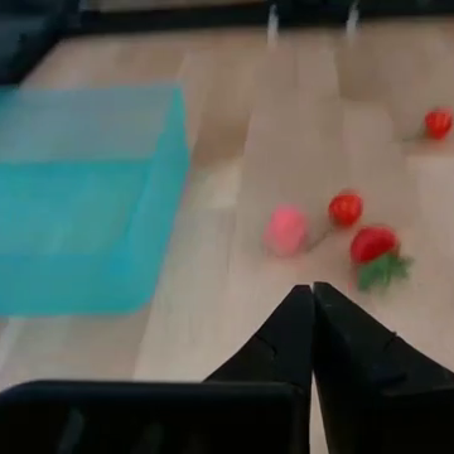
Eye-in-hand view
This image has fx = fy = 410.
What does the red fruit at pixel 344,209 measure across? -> 0.9 inches
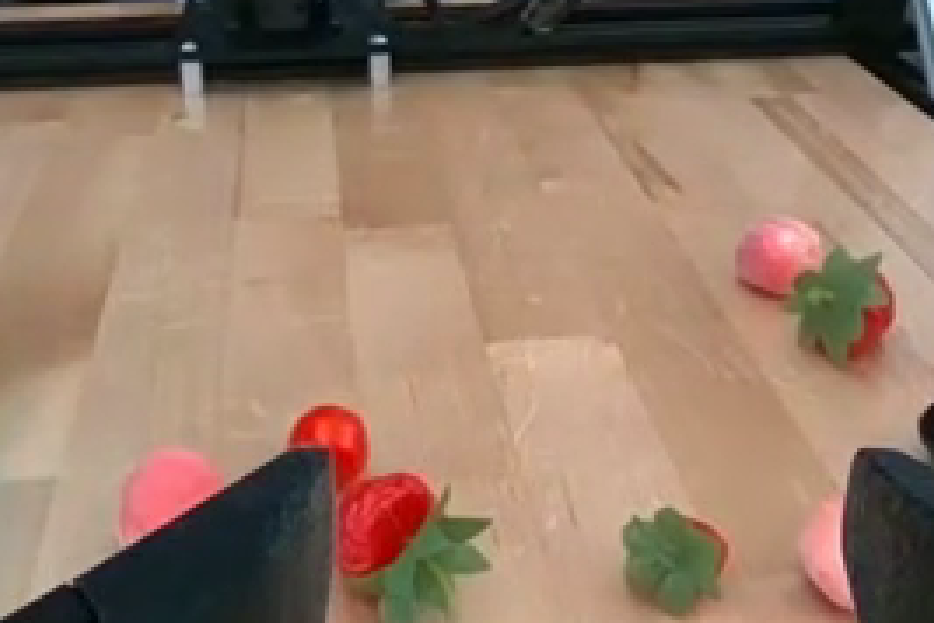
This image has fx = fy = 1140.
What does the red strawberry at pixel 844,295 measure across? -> 1.4 inches
